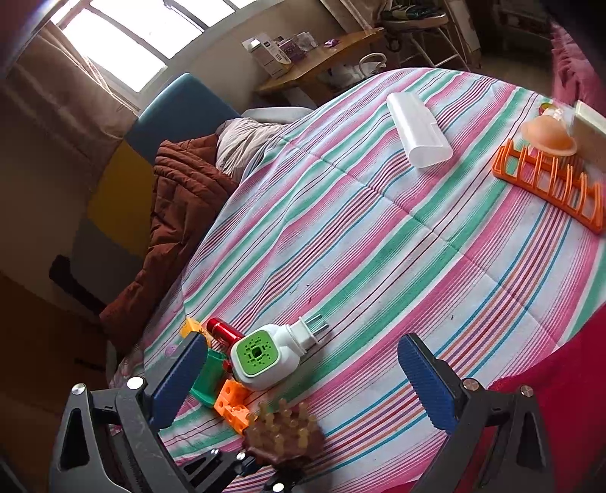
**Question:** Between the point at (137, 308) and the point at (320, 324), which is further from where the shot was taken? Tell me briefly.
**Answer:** I'd go with the point at (137, 308).

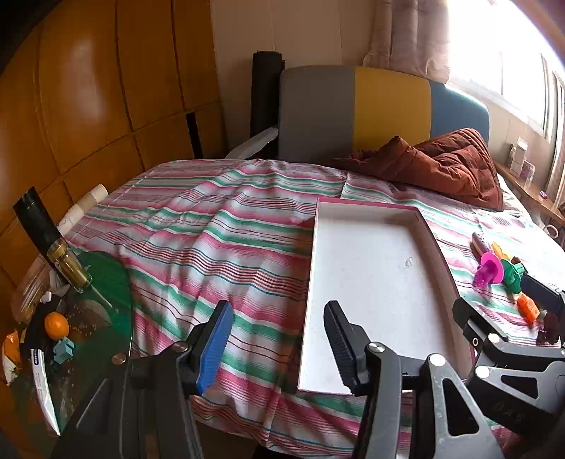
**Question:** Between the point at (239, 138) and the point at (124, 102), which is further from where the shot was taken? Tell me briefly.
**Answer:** I'd go with the point at (239, 138).

